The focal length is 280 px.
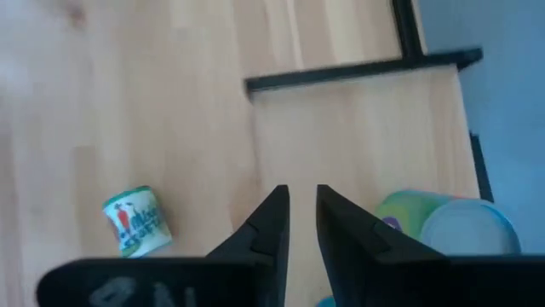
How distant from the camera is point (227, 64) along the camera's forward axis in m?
0.421

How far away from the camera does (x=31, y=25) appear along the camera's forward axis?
17.53 inches

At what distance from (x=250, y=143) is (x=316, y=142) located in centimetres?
16.9

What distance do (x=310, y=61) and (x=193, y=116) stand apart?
19.4 centimetres

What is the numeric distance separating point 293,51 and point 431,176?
266 millimetres

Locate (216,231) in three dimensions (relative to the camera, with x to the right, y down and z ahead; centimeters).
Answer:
(-7.9, 11.6, 40.3)

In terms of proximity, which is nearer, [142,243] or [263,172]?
[263,172]

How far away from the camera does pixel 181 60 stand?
1.397ft

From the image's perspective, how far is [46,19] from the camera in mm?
445

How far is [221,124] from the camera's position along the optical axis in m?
0.414

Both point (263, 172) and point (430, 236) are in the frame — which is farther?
point (263, 172)

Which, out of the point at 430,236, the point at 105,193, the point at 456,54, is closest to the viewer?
the point at 430,236

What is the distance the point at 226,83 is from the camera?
41.9 centimetres

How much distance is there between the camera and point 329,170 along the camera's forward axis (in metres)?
0.255

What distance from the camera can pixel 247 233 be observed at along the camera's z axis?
6.6cm

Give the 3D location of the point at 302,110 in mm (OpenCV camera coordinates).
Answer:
(30, -39, 259)

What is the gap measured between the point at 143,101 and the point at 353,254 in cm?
43.1

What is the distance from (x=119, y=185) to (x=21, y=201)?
159 millimetres

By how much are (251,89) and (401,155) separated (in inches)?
5.81

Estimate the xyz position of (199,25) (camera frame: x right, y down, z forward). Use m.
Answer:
(-0.111, -0.198, 0.429)

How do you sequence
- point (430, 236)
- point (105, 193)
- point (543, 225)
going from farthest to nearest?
point (543, 225) → point (105, 193) → point (430, 236)

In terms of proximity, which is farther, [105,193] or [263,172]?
[105,193]

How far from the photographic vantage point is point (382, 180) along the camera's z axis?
0.251 meters
